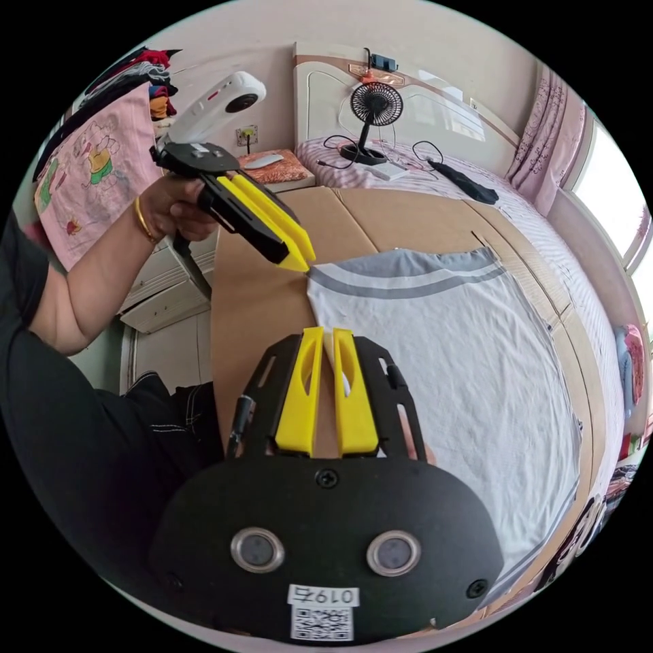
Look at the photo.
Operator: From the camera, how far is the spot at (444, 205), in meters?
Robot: about 0.525 m
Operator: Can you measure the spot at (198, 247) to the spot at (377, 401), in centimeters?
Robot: about 105.7 cm
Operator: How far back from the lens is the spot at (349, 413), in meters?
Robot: about 0.069 m
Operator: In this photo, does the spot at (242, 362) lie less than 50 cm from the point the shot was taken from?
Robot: yes
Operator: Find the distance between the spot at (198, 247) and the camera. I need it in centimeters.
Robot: about 76.7 cm
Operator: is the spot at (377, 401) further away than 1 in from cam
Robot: yes
